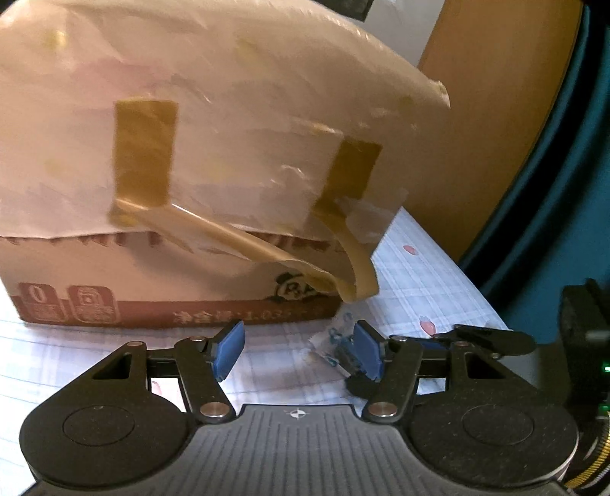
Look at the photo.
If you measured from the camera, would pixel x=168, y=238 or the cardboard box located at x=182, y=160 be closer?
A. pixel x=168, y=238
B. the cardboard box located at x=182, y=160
B.
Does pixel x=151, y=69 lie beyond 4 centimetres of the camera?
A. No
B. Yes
B.
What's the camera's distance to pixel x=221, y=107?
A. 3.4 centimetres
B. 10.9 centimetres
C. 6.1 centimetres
B.
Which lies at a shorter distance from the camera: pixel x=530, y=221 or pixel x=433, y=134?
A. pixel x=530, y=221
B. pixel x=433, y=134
B.
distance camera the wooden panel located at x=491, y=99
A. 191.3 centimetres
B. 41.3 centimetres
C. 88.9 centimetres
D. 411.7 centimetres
B.
